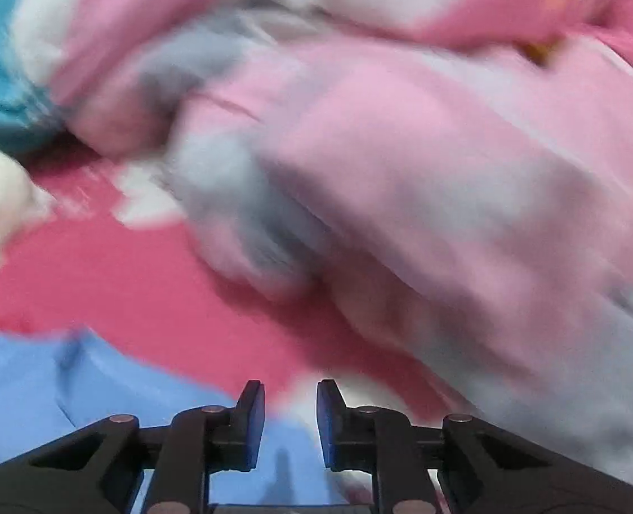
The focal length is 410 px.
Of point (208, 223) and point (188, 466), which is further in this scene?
point (208, 223)

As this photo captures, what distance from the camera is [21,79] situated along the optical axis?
1.456 feet

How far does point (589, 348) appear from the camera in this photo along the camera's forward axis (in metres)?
0.153

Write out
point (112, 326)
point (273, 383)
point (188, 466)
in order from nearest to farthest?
point (188, 466)
point (273, 383)
point (112, 326)

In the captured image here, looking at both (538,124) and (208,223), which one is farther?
(208,223)

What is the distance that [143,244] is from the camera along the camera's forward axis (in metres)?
0.405

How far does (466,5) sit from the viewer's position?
0.395 meters

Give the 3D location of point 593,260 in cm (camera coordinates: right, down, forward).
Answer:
(11.0, -0.1, 14.4)

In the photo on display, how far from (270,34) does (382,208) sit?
1.191 feet

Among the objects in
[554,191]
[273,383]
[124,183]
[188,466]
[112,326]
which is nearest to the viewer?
[188,466]

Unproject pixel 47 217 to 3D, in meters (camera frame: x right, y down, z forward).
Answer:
(-0.342, -0.058, 0.467)

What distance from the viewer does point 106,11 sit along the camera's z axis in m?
0.384

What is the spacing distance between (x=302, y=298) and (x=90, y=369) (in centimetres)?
17.4

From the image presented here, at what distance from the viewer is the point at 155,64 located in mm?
419

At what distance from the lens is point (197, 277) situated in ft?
1.184

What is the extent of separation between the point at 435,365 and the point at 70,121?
541 mm

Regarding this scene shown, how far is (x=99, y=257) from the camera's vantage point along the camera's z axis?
39.8 centimetres

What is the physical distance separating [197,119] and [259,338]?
180 mm

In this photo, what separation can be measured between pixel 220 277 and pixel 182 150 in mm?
112

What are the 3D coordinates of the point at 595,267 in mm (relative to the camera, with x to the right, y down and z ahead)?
(112, 2, 145)

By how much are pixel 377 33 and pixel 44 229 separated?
0.452 m

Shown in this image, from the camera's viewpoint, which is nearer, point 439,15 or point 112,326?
point 112,326

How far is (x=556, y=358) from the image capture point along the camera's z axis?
0.520 ft
